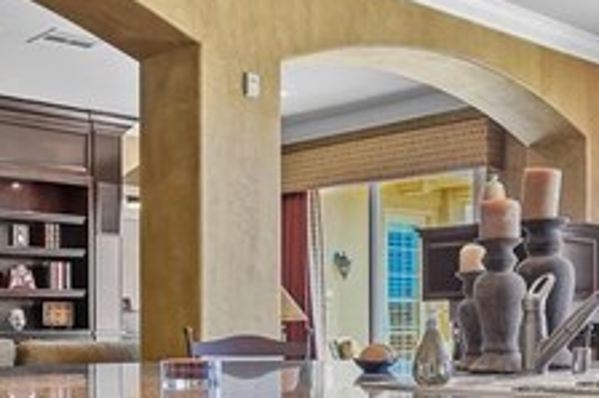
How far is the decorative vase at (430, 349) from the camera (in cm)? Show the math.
Edges: (433, 314), (433, 385)
True size ≈ 14.1 cm
Size in the image = 385 - 314 = 71 px
Focal length ≈ 990 px
Depth = focal length · true size / size in the image = 990 · 14.1 / 71 = 196.6 cm
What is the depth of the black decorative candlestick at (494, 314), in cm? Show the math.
Edges: (504, 238), (496, 373)
True size ≈ 29.9 cm
Size in the image = √((504 - 496)² + (373 - 238)²) = 135 px
Depth = focal length · true size / size in the image = 990 · 29.9 / 135 = 219.3 cm
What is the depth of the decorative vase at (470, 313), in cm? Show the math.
Edges: (469, 273), (469, 363)
True size ≈ 21.4 cm
Size in the image = 363 - 273 = 90 px
Depth = focal length · true size / size in the image = 990 · 21.4 / 90 = 235.4 cm
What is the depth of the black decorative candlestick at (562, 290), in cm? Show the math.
Edges: (527, 220), (555, 331)
True size ≈ 26.9 cm
Size in the image = √((555 - 527)² + (331 - 220)²) = 114 px
Depth = focal length · true size / size in the image = 990 · 26.9 / 114 = 233.6 cm
